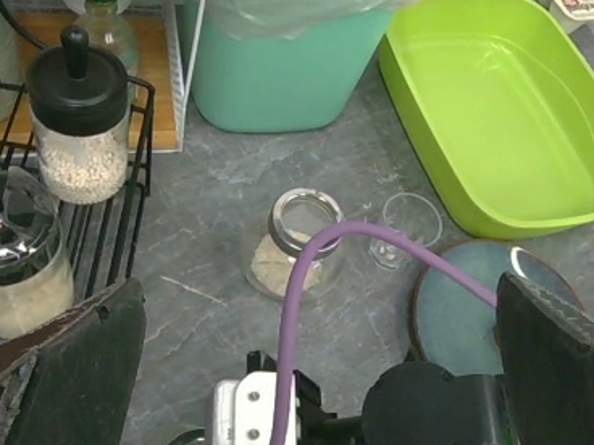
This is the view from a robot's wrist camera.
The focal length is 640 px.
<question>Does the black-lidded jar at column 76, row 81 lie closer than 20 cm to the tips of the claw? Reply YES or NO.</question>
<answer>NO</answer>
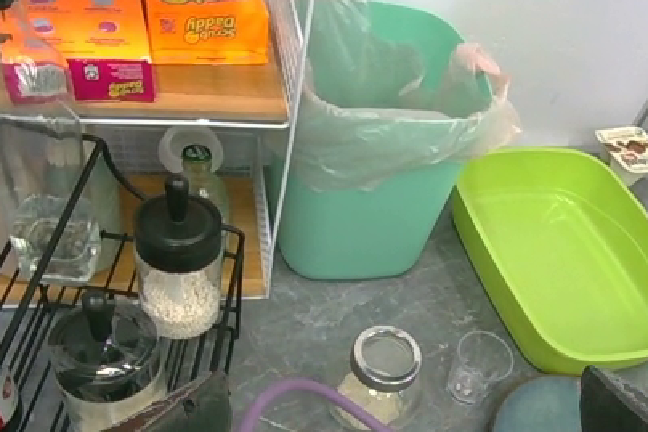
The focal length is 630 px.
<question>Does the black-lidded jar at column 180, row 240 lie closer than 63 cm to the tips of the claw? Reply YES or NO.</question>
<answer>YES</answer>
